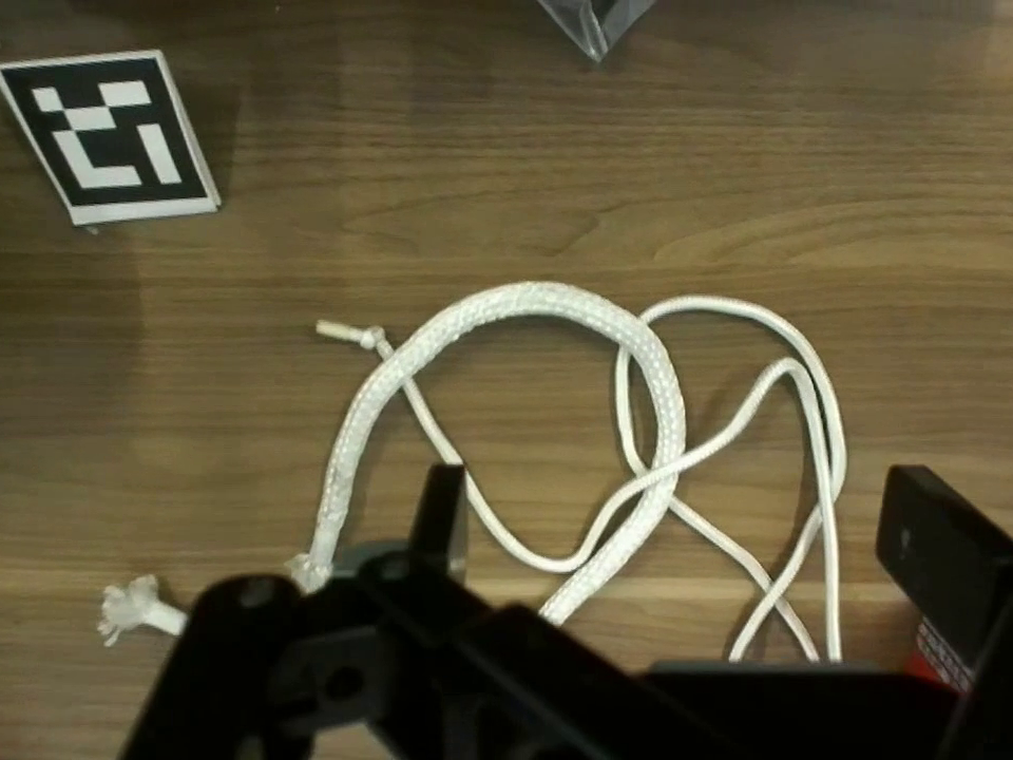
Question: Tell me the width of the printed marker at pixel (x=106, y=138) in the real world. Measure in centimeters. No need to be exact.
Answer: 7 cm

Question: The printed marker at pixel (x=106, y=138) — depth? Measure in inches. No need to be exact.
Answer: 12 in

